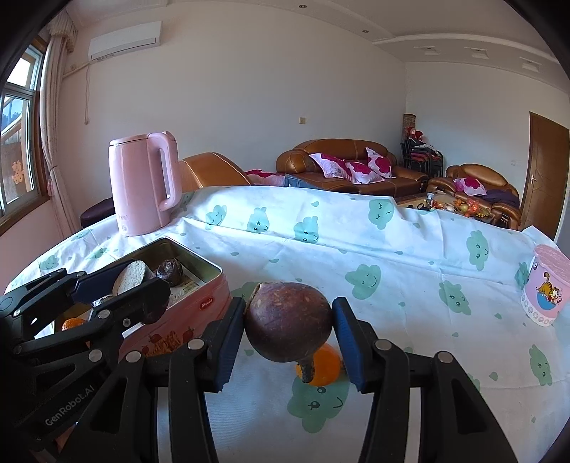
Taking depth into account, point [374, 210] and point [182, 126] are 2209 mm apart.
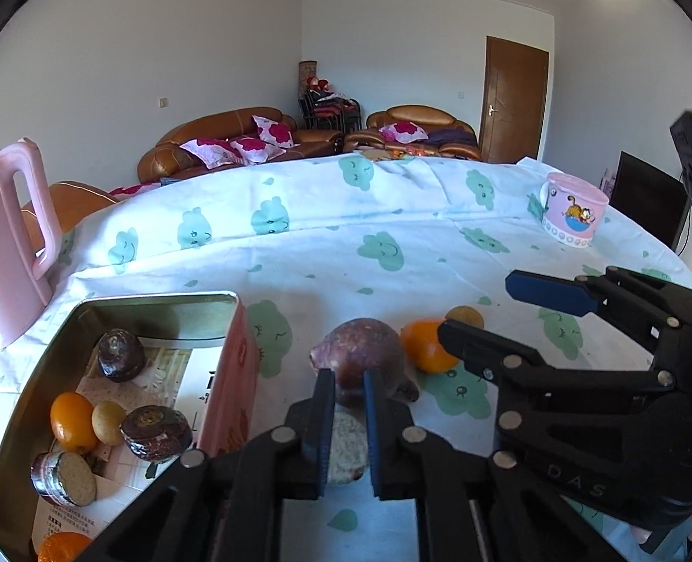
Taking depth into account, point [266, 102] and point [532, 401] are 3935 mm apart.
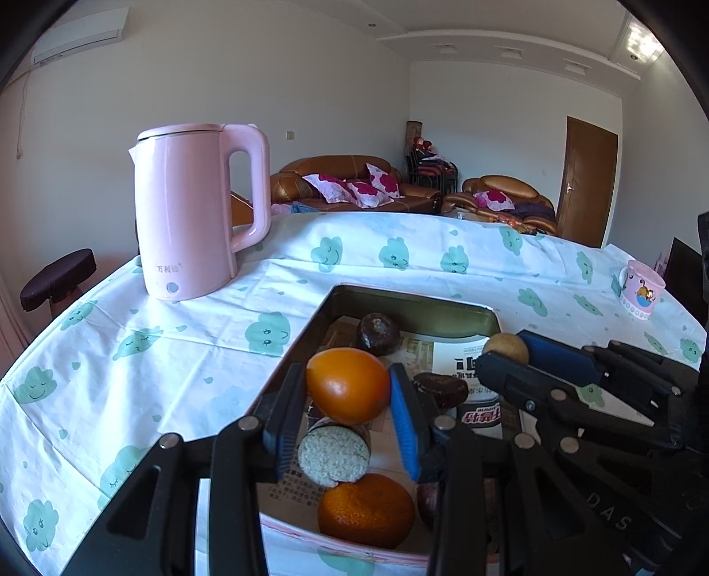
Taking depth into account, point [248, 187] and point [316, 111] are 1180 mm apart.
